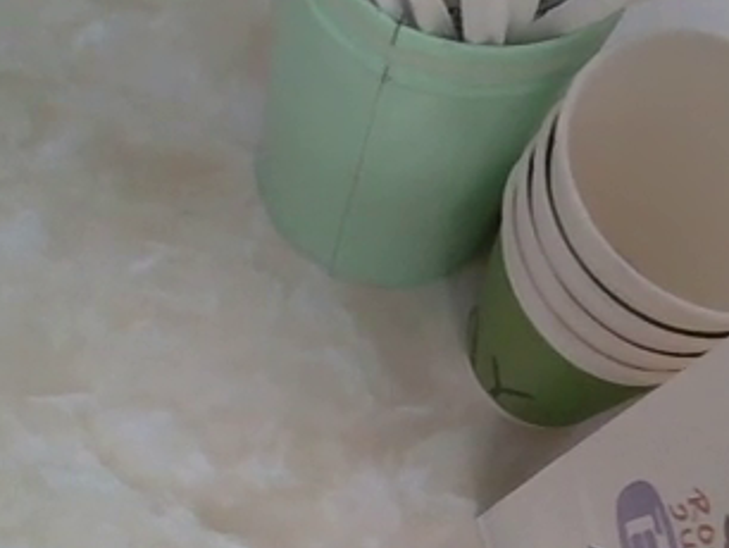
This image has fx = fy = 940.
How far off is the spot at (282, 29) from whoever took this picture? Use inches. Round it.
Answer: 12 in
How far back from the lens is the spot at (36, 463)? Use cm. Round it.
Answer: 34 cm
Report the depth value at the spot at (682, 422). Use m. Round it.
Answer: 0.19 m
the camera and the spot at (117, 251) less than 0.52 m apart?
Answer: yes
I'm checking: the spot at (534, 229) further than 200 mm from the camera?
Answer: yes
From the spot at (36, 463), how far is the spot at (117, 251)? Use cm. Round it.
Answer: 9 cm
